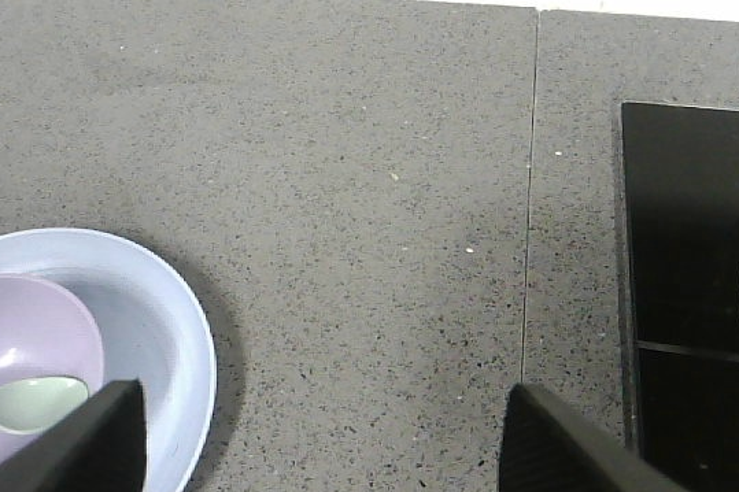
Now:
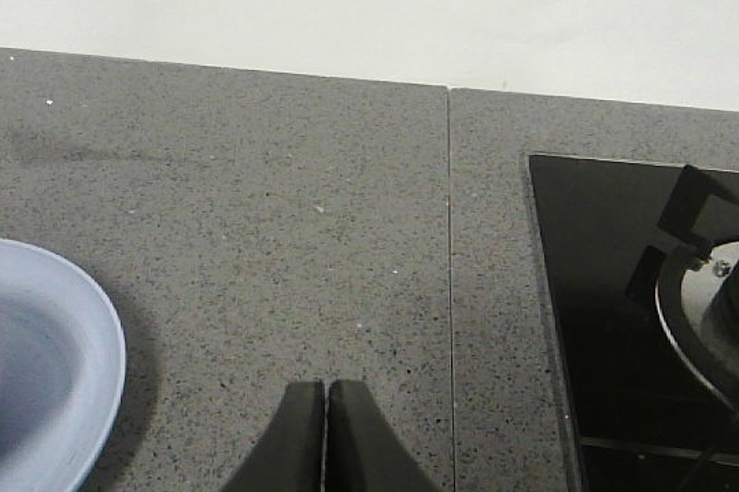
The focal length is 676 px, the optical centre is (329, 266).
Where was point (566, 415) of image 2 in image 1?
[634, 415]
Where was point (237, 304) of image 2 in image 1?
[314, 289]
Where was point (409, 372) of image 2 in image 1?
[479, 365]
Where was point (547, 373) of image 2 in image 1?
[619, 368]
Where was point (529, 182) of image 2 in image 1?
[620, 137]
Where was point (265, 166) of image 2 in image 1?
[339, 122]
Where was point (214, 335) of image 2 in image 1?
[293, 322]
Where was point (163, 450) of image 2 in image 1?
[253, 440]
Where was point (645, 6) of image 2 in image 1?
out of view
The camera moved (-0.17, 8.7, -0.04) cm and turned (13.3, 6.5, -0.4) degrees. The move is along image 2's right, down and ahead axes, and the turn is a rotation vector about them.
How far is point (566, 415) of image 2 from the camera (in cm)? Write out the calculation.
In image 1: (634, 415)
Lens distortion: small
Without the rotation = (634, 415) rotated by (-13.3, -6.5, 0.4) degrees = (564, 583)
Disparity in y = 583 − 415 = 168 px
Pixels from centre = 583 − 266 = 317 px
Depth = (focal length × move down − pixels from centre × move ahead) ÷ disparity = (676 × 8.7 − 317 × (-0.04)) ÷ 168 = (5881.2 − (-12.68)) ÷ 168 = 5893.88 ÷ 168 = 35.1 cm
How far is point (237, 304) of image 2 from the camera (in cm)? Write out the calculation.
In image 1: (314, 289)
Lens distortion: small
Without the rotation = (314, 289) rotated by (-13.3, -6.5, 0.4) degrees = (234, 451)
Disparity in y = 451 − 304 = 147 px
Pixels from centre = 451 − 266 = 185 px
Depth = (focal length × move down − pixels from centre × move ahead) ÷ disparity = (676 × 8.7 − 185 × (-0.04)) ÷ 147 = (5881.2 − (-7.4)) ÷ 147 = 5888.6 ÷ 147 = 40.1 cm
